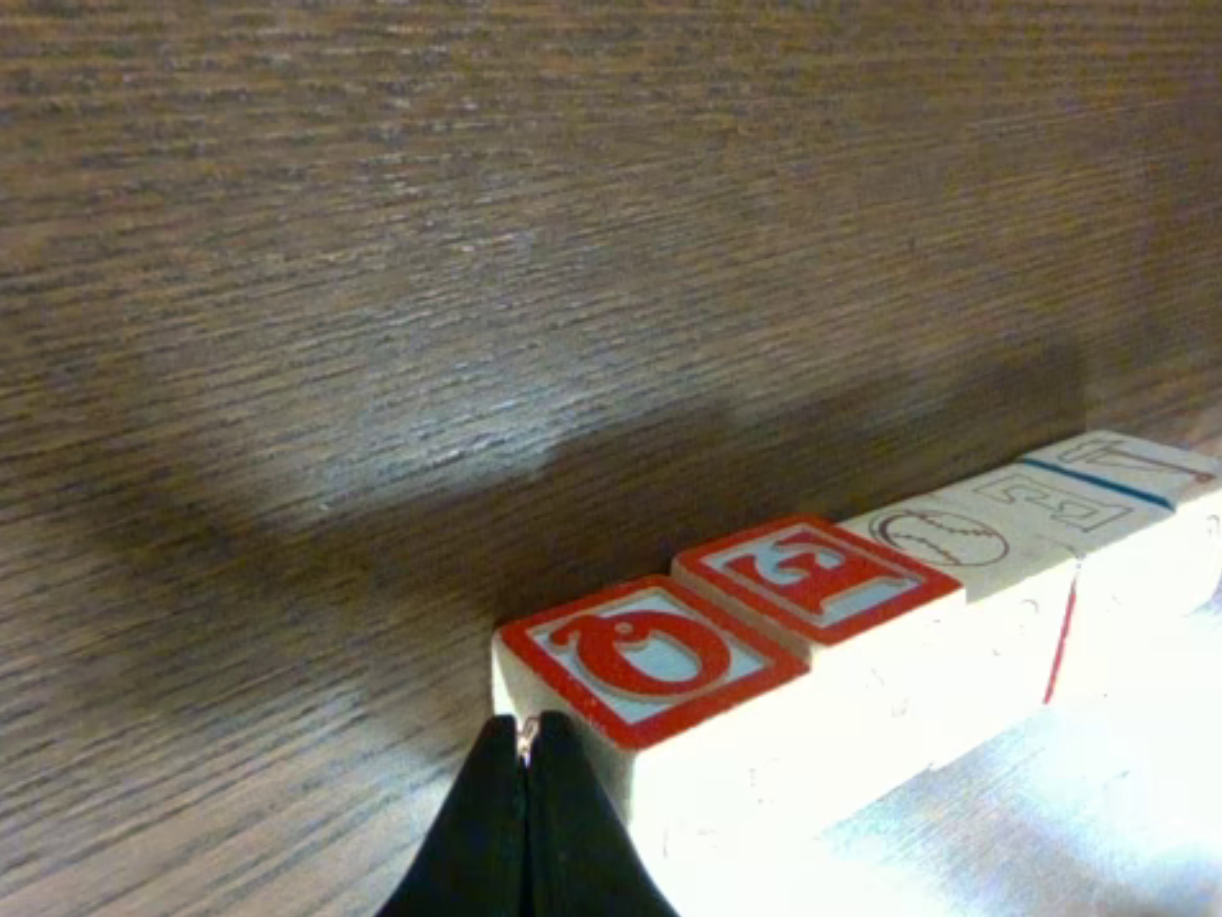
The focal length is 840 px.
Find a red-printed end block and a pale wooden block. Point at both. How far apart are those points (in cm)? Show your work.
Red-printed end block: pixel (649, 662), depth ≈ 10.1 cm
Pale wooden block: pixel (990, 657), depth ≈ 12.2 cm
Offset in the image plane ≈ 5.3 cm
Depth offset = 12.2 - 10.1 = 2.1 cm
Straight-line distance = √(offset in the image plane² + depth offset²) = √(5.3² + 2.1²) = 5.7 cm
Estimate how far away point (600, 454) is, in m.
0.112
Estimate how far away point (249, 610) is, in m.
0.092
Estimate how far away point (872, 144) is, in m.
0.122
